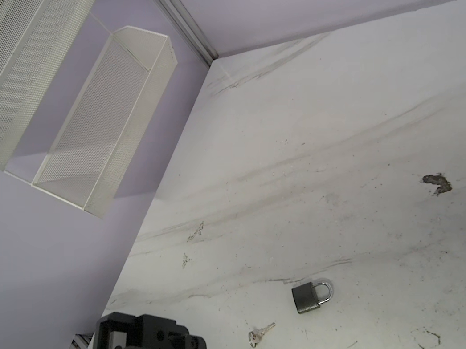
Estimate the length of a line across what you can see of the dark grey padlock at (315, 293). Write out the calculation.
Physical span ≈ 5.3 cm
Opposite edges: (293, 301), (333, 288)
Apparent span = √((333 − 293)² + (301 − 288)²) = 42 px
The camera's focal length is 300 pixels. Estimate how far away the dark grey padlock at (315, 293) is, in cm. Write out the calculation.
Depth = focal length × physical span / apparent span = 300 × 5.3 / 42 = 37.9 cm
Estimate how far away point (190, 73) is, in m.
0.766
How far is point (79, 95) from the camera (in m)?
0.570
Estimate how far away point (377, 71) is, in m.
0.464
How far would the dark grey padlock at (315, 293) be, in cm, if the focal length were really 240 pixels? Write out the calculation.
Depth = focal length × physical span / apparent span = 240 × 5.3 / 42 = 30.3 cm
